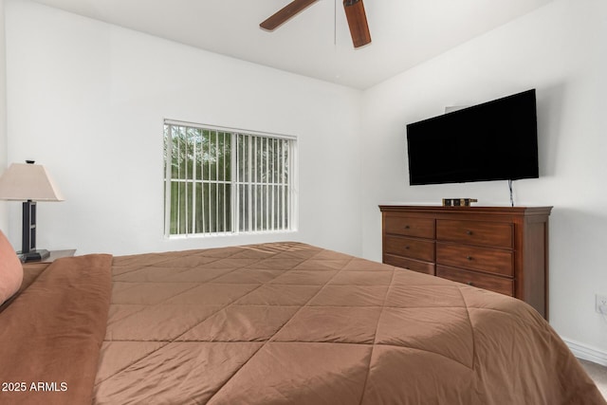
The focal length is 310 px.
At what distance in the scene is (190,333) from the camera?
780mm

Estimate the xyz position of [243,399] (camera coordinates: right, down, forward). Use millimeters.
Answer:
(-104, 342, 539)

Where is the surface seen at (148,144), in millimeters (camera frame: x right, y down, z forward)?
(-1500, -560, 3006)

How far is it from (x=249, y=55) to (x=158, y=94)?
41.5 inches

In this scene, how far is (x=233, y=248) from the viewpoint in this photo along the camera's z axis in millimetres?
2061

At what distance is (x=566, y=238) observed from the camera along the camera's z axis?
235cm

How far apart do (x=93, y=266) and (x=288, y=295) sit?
38.2 inches

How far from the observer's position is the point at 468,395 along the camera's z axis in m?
0.74

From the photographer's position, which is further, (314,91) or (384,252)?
(314,91)

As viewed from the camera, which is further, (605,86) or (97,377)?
(605,86)

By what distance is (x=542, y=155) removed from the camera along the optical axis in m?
2.49

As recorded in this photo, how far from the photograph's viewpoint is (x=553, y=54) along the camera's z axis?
2438 mm

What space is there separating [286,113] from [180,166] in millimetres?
1401

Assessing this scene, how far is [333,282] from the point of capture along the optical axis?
125 centimetres

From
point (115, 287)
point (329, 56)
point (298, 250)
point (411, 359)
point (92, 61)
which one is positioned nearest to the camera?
point (411, 359)

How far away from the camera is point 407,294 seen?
1089 mm

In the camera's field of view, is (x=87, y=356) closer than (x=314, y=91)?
Yes

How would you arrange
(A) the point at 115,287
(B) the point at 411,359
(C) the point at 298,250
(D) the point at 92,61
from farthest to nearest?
(D) the point at 92,61 > (C) the point at 298,250 > (A) the point at 115,287 > (B) the point at 411,359

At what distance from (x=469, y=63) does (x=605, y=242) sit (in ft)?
6.34

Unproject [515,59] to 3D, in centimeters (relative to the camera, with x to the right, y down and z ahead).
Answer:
(183, -124, 269)

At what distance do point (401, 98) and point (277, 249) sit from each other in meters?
2.72

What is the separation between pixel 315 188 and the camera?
401 cm

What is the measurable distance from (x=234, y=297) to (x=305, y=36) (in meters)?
2.73
